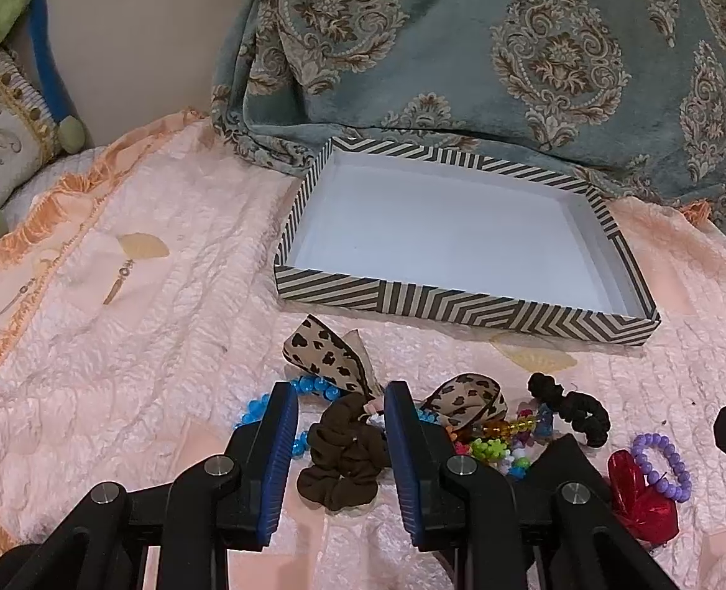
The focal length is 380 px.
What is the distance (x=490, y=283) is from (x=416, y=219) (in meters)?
0.099

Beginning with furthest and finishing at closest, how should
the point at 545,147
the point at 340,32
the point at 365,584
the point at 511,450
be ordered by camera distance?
the point at 545,147 → the point at 340,32 → the point at 511,450 → the point at 365,584

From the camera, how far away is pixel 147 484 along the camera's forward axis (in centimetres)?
17.6

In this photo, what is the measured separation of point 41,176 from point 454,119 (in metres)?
0.683

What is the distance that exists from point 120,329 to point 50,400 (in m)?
0.083

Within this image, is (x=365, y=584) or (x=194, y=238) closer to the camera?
(x=365, y=584)

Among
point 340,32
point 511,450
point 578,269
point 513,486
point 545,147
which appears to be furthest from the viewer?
point 545,147

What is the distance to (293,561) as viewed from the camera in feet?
0.535

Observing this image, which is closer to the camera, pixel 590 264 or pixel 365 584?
pixel 365 584

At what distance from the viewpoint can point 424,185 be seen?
41.0 cm

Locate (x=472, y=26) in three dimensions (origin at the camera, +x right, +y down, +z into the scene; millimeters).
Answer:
(145, -343, 388)

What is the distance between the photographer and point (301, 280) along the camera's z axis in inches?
10.66

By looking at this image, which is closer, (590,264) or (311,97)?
(590,264)

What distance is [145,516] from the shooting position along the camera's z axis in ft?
0.196

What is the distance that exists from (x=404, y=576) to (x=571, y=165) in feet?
1.646

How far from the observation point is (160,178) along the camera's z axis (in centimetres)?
39.7

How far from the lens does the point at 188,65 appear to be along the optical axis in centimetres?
48.6

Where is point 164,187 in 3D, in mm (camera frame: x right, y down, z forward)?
(-231, -126, 390)

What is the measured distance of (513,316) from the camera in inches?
10.54

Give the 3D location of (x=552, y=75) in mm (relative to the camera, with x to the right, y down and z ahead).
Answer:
(255, -287, 399)

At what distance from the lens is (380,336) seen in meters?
0.272

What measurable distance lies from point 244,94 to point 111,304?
33.1 cm

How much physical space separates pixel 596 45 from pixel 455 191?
0.315 m
